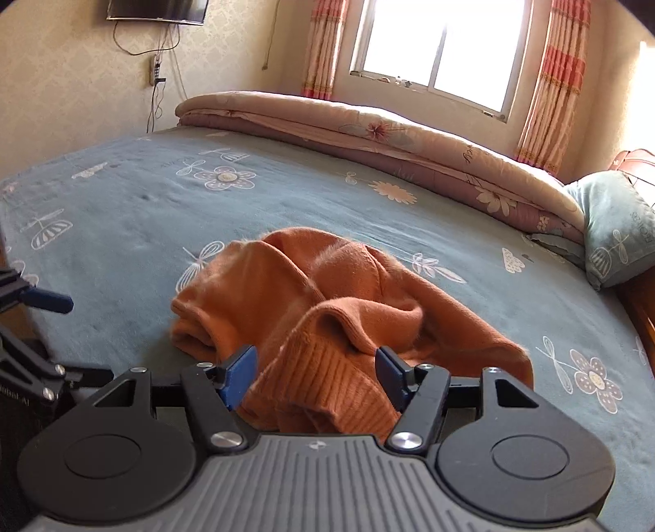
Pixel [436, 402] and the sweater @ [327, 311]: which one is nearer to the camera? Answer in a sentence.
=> The nearer to the camera, of pixel [436, 402] and the sweater @ [327, 311], is pixel [436, 402].
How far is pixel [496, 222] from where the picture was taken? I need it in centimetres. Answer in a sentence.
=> Pixel [496, 222] sits 88.1cm from the camera.
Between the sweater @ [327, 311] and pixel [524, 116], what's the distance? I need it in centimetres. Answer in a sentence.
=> The Euclidean distance from the sweater @ [327, 311] to pixel [524, 116] measures 261.3cm.
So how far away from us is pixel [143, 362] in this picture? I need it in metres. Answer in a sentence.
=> Looking through the camera, pixel [143, 362] is about 0.290m away.
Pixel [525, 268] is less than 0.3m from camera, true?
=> Nope
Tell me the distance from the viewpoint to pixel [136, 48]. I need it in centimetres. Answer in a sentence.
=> The z-distance from the camera to pixel [136, 48] is 117.0cm.
